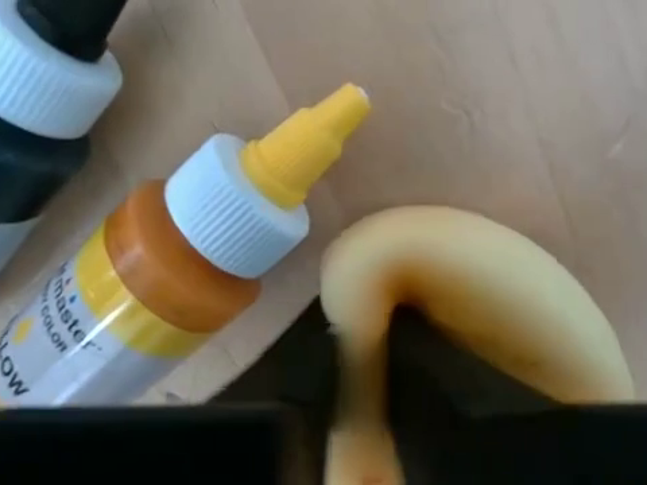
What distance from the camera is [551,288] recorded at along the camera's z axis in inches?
3.35

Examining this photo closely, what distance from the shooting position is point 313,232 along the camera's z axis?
106 mm

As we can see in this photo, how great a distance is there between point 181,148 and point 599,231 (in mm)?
97

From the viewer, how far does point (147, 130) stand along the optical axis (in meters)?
0.102

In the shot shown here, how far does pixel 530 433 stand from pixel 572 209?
6.9cm

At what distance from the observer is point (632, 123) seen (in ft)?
0.293

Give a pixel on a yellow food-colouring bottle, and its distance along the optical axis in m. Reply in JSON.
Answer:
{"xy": [144, 297], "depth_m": 0.085}

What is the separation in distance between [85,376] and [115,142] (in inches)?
2.13

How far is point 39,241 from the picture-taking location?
0.382 ft

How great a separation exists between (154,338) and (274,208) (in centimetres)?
3.7

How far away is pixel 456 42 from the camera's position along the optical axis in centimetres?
8.8

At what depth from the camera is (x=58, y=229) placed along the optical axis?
0.375ft

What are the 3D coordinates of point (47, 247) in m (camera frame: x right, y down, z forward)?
(-0.075, 0.001, 0.117)

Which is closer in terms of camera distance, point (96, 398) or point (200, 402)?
point (96, 398)

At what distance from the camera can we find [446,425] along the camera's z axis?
0.203 ft

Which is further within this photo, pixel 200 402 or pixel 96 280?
pixel 200 402

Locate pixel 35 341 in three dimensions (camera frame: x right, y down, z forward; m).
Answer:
(-0.061, 0.021, 0.092)
